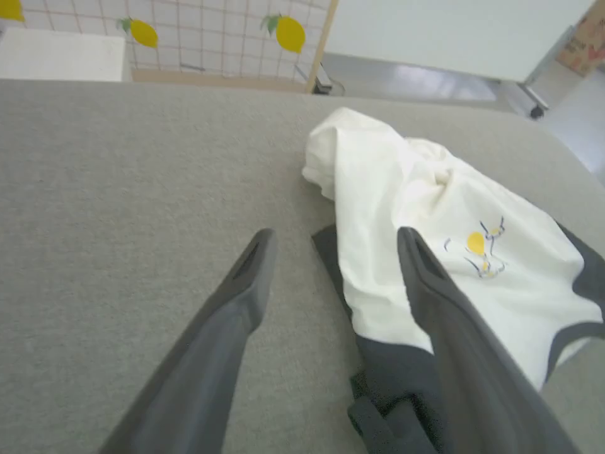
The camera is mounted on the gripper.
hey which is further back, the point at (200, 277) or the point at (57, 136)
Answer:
point at (57, 136)
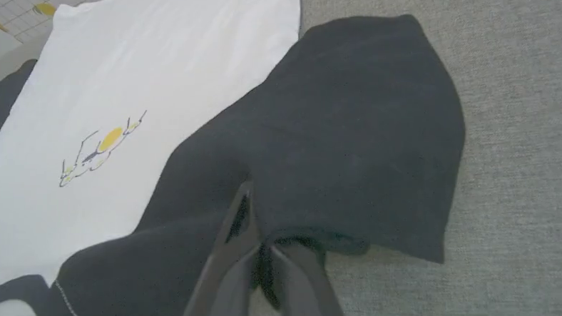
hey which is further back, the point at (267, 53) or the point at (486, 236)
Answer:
point at (267, 53)
